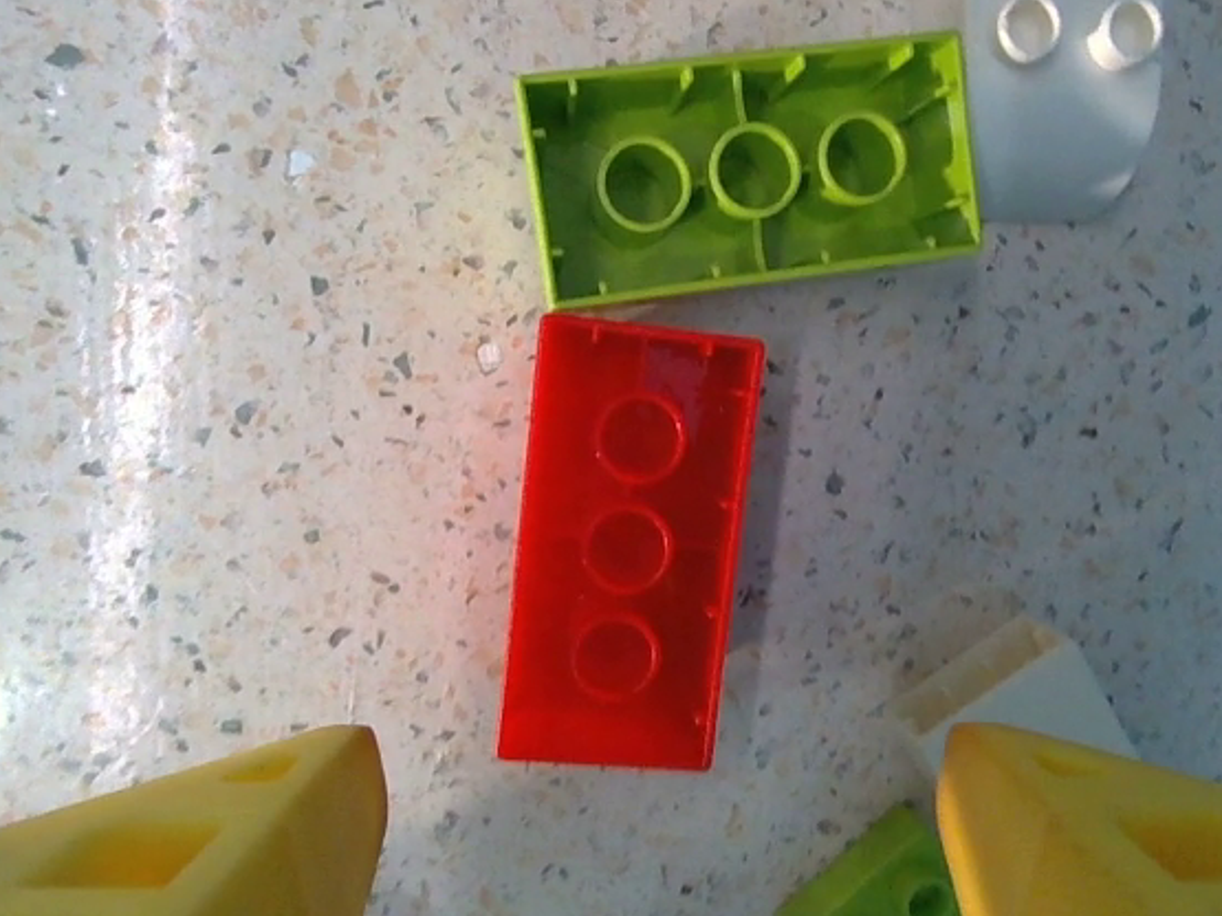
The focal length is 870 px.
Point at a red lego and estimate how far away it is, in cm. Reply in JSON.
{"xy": [641, 408], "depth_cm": 12.3}
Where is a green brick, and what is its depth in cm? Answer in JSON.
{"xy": [765, 166], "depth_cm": 12.6}
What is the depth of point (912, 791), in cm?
15.7
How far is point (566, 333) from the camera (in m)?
0.119
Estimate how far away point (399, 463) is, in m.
0.139
